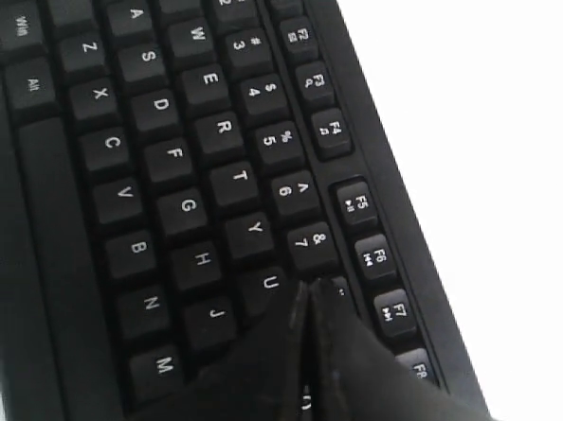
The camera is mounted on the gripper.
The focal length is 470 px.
The keyboard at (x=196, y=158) right of the gripper? True or false?

false

up or down, tool frame, gripper line to the keyboard, how far

3 cm up

how far ahead of the gripper tips is the keyboard along its axis

6 cm

